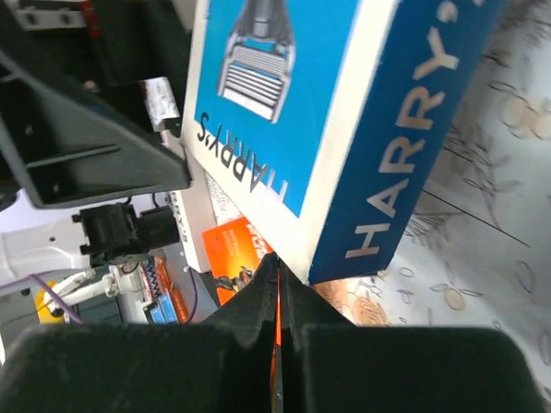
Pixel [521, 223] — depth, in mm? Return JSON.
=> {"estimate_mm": 115}
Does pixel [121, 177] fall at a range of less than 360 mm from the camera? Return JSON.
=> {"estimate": true}
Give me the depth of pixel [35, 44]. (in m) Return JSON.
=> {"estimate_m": 0.166}
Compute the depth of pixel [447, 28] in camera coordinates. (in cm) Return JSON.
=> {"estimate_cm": 7.5}
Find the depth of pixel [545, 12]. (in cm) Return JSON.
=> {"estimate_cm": 9.7}
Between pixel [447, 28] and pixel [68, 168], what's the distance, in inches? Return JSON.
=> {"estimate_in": 7.1}
